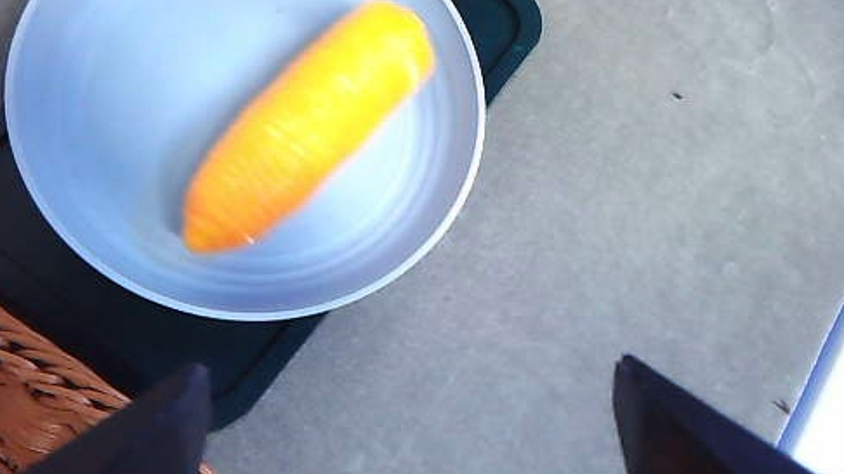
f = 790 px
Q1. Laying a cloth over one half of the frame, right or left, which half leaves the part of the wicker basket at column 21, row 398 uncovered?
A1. right

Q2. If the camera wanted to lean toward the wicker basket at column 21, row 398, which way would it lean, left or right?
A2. left

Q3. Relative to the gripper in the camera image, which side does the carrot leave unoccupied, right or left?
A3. right

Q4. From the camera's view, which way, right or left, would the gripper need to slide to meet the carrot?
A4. left

